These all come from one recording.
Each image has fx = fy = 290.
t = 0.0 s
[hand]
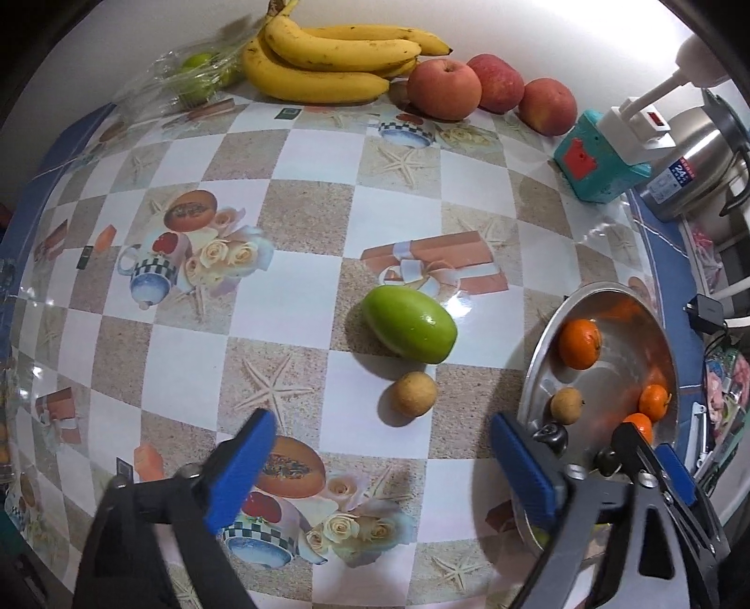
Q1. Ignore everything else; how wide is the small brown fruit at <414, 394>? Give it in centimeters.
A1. 2.8

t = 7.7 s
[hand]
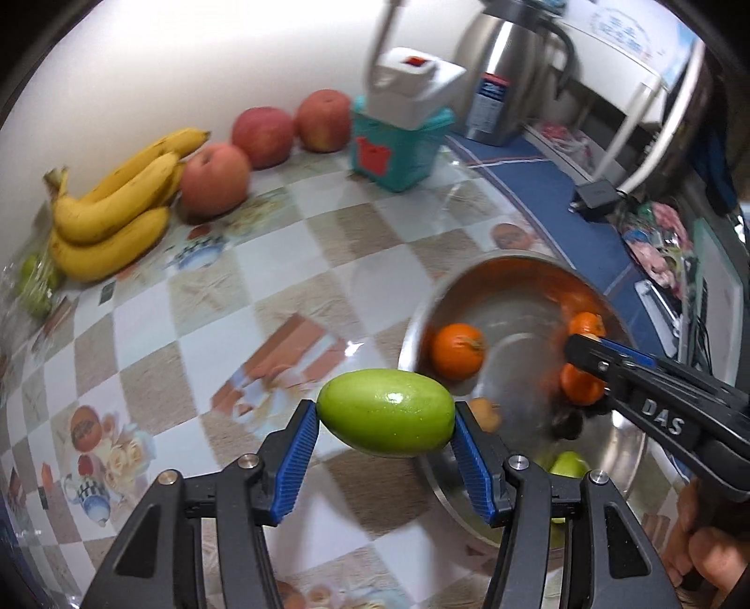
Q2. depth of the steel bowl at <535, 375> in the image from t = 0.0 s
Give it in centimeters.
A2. 15.0

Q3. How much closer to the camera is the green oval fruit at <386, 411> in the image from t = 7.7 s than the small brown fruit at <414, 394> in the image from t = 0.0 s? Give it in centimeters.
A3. 5.3

